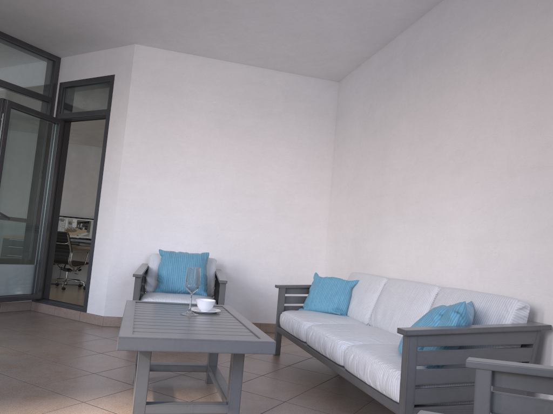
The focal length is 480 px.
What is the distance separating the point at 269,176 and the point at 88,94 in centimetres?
219

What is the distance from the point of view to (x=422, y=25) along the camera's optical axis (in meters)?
3.91

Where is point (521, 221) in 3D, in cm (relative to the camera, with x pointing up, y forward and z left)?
(-8, 266, -136)

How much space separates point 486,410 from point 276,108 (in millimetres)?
4255

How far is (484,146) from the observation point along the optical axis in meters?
3.02

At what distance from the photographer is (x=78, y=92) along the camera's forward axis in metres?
5.38

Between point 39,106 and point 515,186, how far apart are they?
492 cm

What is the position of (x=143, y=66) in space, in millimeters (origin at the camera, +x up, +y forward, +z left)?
(1472, 4990, 1381)

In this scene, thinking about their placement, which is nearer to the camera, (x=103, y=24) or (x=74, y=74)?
(x=103, y=24)

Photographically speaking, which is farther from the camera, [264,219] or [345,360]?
[264,219]

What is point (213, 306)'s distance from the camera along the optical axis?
3.33 meters

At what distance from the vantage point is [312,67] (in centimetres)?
520

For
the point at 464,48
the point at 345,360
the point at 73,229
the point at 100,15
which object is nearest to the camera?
the point at 345,360

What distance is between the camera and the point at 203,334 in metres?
2.30

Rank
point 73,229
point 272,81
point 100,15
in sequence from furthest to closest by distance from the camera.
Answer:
1. point 73,229
2. point 272,81
3. point 100,15

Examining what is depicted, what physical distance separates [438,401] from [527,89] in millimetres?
1783

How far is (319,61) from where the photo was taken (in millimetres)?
5027

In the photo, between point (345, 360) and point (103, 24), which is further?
point (103, 24)

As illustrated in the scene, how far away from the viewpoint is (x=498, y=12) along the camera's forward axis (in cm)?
303

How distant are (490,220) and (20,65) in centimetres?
492

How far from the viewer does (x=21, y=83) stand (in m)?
5.19

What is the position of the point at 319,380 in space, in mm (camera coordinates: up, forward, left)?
(-1242, 3425, -311)

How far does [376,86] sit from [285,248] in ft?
6.40
